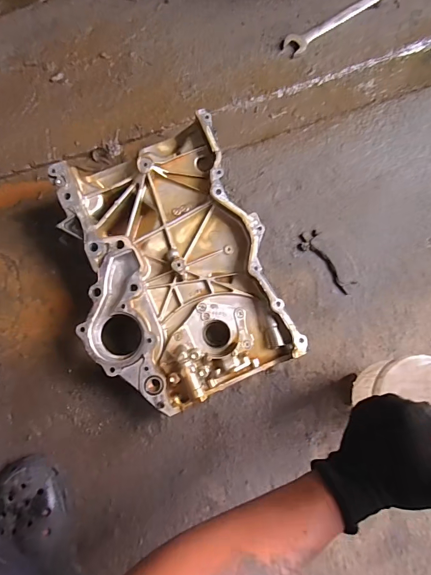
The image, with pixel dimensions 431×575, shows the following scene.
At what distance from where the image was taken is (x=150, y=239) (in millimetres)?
540

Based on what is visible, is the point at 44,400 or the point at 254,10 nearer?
the point at 44,400

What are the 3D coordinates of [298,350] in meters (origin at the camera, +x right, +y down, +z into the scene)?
(0.119, 0.090, 0.510)

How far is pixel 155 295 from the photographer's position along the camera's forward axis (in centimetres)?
52.8

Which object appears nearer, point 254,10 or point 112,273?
point 112,273

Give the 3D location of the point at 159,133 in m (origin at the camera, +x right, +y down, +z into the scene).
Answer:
(-0.100, -0.274, 0.630)

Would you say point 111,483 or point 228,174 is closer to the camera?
point 111,483

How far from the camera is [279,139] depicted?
2.054ft

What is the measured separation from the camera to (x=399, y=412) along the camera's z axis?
0.32 metres

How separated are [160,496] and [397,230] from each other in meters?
0.56

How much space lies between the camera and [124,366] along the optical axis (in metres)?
0.49

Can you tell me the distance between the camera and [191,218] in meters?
0.55

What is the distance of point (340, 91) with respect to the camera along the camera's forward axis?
643mm

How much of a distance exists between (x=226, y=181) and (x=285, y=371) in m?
0.33

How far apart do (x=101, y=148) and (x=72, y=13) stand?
0.911ft

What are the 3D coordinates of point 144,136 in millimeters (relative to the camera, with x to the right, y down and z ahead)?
(-127, -270, 631)

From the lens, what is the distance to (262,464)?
525 mm

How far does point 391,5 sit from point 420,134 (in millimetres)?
263

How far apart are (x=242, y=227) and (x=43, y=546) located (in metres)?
0.51

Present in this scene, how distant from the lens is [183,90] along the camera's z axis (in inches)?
25.26

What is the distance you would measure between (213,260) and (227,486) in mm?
334
